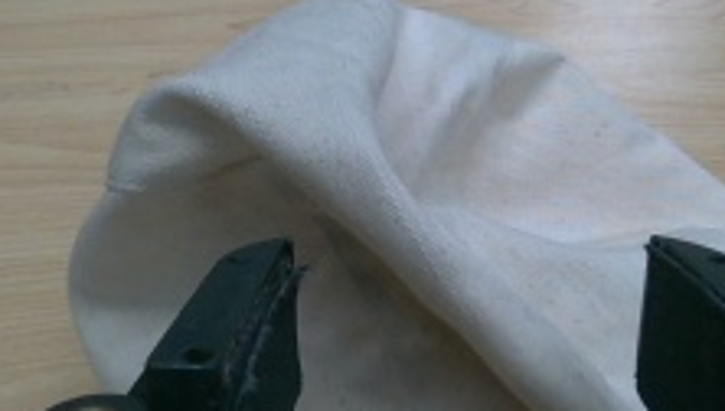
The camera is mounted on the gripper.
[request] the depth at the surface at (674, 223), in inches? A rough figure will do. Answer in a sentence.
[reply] The scene depth at the surface at (674, 223) is 10 inches.
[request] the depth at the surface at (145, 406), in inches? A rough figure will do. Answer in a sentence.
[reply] The scene depth at the surface at (145, 406) is 3 inches.
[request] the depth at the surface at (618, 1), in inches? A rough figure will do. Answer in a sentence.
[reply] The scene depth at the surface at (618, 1) is 13 inches.
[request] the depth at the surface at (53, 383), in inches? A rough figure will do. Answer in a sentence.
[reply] The scene depth at the surface at (53, 383) is 8 inches.
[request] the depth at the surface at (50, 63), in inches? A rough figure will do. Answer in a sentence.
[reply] The scene depth at the surface at (50, 63) is 12 inches.
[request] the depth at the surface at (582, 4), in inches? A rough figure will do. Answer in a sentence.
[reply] The scene depth at the surface at (582, 4) is 13 inches.
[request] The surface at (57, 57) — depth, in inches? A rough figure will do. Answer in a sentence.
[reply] Relative to the camera, the surface at (57, 57) sits at a depth of 12 inches.
